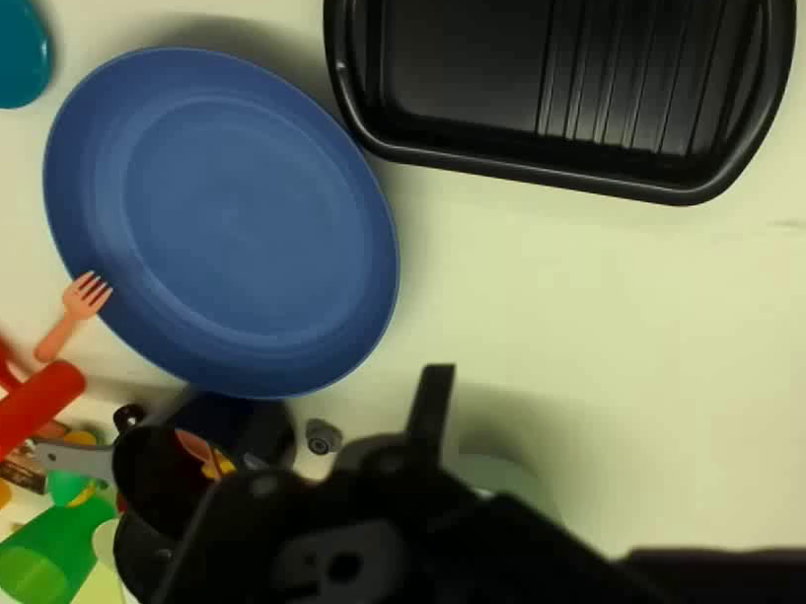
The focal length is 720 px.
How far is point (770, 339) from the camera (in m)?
0.486
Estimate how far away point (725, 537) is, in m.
0.571
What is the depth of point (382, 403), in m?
0.565
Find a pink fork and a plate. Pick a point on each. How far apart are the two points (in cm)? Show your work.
Pink fork: pixel (87, 294), depth ≈ 51.8 cm
Plate: pixel (218, 205), depth ≈ 50.4 cm
Offset across the image ≈ 11.7 cm
Depth offset = 51.8 − 50.4 = 1.4 cm
Straight-line distance = √(offset across the image² + depth offset²) = √(11.7² + 1.4²) = 11.8 cm
